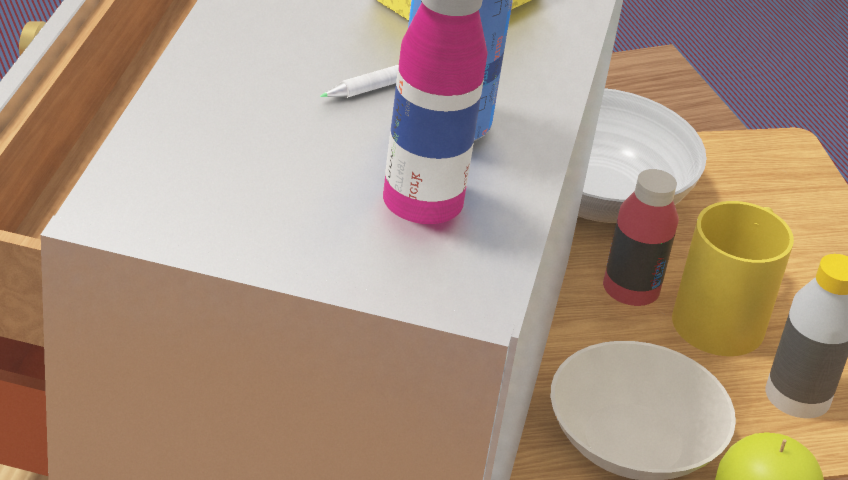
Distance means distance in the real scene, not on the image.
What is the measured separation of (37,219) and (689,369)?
1.635ft

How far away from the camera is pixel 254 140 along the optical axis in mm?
956

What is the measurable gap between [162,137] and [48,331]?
12.1 cm

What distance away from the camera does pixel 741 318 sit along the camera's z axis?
52.27 inches

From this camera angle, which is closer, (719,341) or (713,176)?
(719,341)

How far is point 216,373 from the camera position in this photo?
0.90 metres

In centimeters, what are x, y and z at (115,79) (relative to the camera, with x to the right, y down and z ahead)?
(-20.1, -10.4, 115.0)

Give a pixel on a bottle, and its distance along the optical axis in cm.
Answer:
(813, 344), 126.4 cm

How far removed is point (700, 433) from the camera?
1.26 meters

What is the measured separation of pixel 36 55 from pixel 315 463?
0.30m

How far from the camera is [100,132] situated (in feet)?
3.65

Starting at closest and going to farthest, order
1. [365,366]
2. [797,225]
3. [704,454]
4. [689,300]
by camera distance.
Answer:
[365,366] → [704,454] → [689,300] → [797,225]

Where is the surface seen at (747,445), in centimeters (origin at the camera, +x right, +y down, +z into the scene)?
(21.8, 13.9, 119.4)

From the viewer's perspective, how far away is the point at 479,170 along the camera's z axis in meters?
0.96

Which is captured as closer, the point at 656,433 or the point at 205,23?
the point at 205,23

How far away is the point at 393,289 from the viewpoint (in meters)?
0.87

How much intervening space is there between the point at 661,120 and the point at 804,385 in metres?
0.32

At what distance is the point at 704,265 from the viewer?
4.313ft
